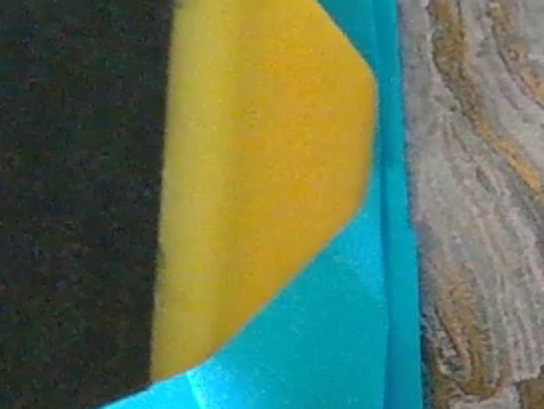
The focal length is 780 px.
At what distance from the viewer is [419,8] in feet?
0.297

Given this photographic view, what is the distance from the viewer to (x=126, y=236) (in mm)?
54

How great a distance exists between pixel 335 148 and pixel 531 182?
2.4 centimetres

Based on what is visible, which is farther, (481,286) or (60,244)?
(481,286)

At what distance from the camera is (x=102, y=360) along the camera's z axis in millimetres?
55

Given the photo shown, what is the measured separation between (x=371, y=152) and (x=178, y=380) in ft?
0.160

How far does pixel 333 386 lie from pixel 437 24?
0.046m

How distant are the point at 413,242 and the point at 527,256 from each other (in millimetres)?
13

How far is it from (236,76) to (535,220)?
45 mm

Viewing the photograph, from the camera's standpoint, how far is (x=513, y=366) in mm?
91

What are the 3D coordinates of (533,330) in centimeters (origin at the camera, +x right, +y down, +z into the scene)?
(2.9, 1.4, 8.9)

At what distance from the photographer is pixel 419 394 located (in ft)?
0.315

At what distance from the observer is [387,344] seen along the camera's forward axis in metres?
0.097

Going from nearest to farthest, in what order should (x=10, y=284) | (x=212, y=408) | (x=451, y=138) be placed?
1. (x=10, y=284)
2. (x=451, y=138)
3. (x=212, y=408)

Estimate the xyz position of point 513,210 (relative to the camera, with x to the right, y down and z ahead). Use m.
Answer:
(0.026, 0.001, 0.089)

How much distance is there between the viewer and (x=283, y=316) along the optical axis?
0.103m

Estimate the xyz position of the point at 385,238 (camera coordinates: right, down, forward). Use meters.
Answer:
(0.013, 0.004, 0.095)

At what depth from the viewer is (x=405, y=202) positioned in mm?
93

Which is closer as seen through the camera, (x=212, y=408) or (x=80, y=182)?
(x=80, y=182)

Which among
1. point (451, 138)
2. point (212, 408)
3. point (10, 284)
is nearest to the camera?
point (10, 284)

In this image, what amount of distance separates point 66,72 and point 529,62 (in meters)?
0.054

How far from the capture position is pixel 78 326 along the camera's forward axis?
54mm
